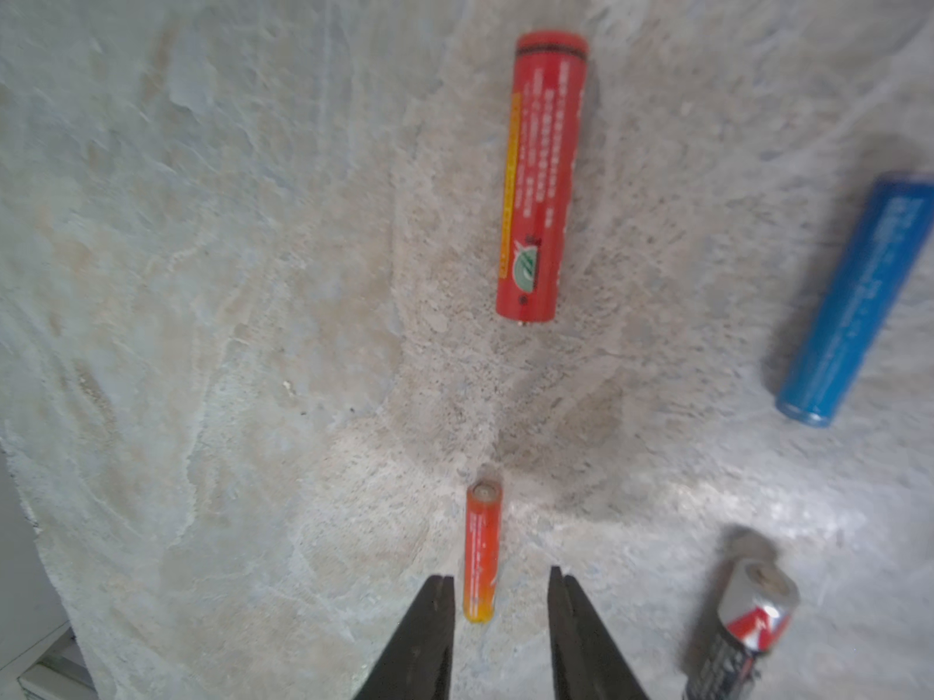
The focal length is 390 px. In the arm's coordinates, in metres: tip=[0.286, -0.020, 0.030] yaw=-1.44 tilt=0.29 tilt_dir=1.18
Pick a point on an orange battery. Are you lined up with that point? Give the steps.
Orange battery: at (485, 494)
Where the gripper would land: (523, 525)
Error right in the image ≈ -0.011 m
Error up in the image ≈ 0.010 m
Image right, in the arm's axes = (cos(yaw), sin(yaw)) = (cos(-1.44), sin(-1.44)) = (0.130, -0.991)
Image up, in the arm's axes = (-sin(yaw), cos(yaw)) = (0.991, 0.130)
Move = error right × image right + error up × image up = -0.011 × (0.130, -0.991) + 0.010 × (0.991, 0.130) = (0.008, 0.012) m
Goal = tip + move = (0.286, -0.020) + (0.008, 0.012) = (0.294, -0.008) m
Distance to move = √(0.008² + 0.012²) = 0.014 m
Lined up (within 0.02 m)? 0.014 < 0.02, so yes
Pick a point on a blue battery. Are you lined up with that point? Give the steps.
Blue battery: at (909, 195)
Where the gripper would land: (523, 525)
Error right in the image ≈ 0.065 m
Error up in the image ≈ 0.082 m
Image right, in the arm's axes = (cos(yaw), sin(yaw)) = (cos(-1.44), sin(-1.44)) = (0.130, -0.991)
Image up, in the arm's axes = (-sin(yaw), cos(yaw)) = (0.991, 0.130)
Move = error right × image right + error up × image up = 0.065 × (0.130, -0.991) + 0.082 × (0.991, 0.130) = (0.090, -0.054) m
Goal = tip + move = (0.286, -0.020) + (0.090, -0.054) = (0.376, -0.074) m
Distance to move = √(0.090² + (-0.054)²) = 0.105 m
Lined up (within 0.02 m)? 0.105 ≥ 0.02, so no
